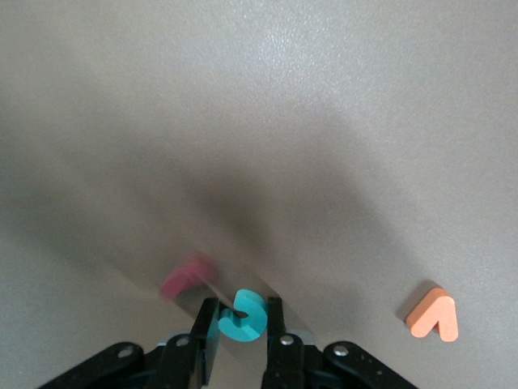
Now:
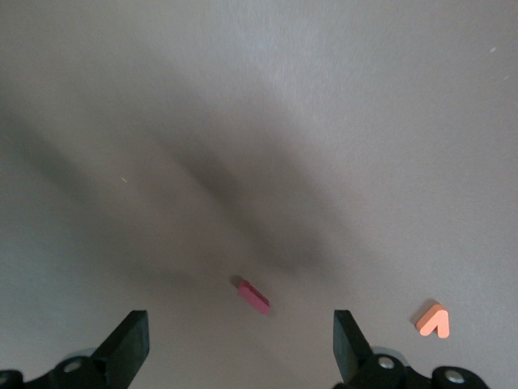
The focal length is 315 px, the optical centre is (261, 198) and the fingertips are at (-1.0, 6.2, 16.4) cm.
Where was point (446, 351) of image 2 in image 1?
[453, 362]
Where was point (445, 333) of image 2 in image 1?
[452, 334]
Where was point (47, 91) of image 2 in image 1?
out of view
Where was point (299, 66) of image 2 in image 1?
out of view
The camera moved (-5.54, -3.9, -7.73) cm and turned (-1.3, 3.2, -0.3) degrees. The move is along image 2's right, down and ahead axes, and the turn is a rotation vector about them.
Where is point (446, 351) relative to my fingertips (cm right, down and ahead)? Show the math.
Match in image 1: (453, 362)
Lens distortion: small
Without the rotation = (453, 362) rotated by (1.3, -3.2, 0.3) degrees = (427, 349)
Parallax in x = 427 - 446 = -19 px
Pixels from centre = 427 - 261 = 166 px
Depth = (focal length * move right - pixels from centre * move ahead) / parallax = (315 * (-5.54) - 166 * (-7.73)) / (-19) = (-1745.1 - (-1283.18)) / (-19) = -461.92 / (-19) = 24.3 cm
Right of the camera: about 14.5 cm
Down from the camera: about 12.0 cm
Offset = (right, down, depth) - fingertips = (14.5, 12.0, 24.3) - (-1.0, 6.2, 16.4) = (15.5, 5.8, 7.9) cm
Between the fingers? no
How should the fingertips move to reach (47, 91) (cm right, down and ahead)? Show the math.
Match in image 1: out of view, so can't triangulate
Depth by eye: about 18.6 cm
Right of the camera: about -12.8 cm
Down from the camera: about -6.4 cm
Offset = (right, down, depth) - fingertips = (-12.8, -6.4, 18.6) - (-1.0, 6.2, 16.4) = (-11.8, -12.6, 2.2) cm
Between the fingers? no
